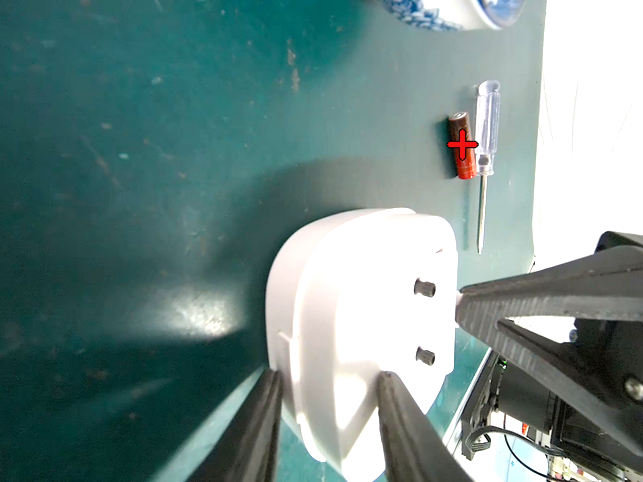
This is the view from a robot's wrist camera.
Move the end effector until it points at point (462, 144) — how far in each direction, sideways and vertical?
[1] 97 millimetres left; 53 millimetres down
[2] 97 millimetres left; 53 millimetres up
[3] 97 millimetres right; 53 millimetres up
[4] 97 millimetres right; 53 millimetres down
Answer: 3
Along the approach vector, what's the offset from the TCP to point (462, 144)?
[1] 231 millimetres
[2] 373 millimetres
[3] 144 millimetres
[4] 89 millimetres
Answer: 3
